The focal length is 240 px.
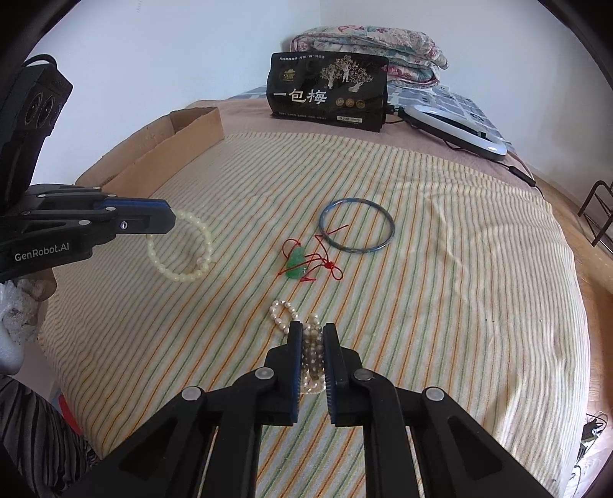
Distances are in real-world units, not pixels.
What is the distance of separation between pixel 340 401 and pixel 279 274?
127 millimetres

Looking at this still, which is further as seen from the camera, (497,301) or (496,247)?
(496,247)

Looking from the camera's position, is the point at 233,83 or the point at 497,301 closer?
the point at 497,301

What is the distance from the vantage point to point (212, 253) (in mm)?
201

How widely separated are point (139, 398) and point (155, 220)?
0.133m

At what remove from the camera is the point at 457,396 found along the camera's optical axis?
0.118 m

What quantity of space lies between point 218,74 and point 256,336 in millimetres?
920

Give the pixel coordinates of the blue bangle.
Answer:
(357, 229)

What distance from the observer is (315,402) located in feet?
0.419

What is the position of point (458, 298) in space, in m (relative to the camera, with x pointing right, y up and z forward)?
(0.123, -0.026, 0.163)

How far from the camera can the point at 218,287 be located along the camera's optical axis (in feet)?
0.591

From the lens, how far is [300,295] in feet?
0.569

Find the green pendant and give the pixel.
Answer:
[295, 264]

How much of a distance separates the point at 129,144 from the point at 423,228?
20.26 inches

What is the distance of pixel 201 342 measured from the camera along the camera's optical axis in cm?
15.3

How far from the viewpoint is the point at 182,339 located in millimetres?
154

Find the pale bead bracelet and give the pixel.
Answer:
[179, 247]

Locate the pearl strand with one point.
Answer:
(285,312)

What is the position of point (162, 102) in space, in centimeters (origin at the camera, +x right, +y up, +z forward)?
(-43.8, 49.5, 47.6)

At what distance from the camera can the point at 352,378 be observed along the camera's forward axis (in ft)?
0.249
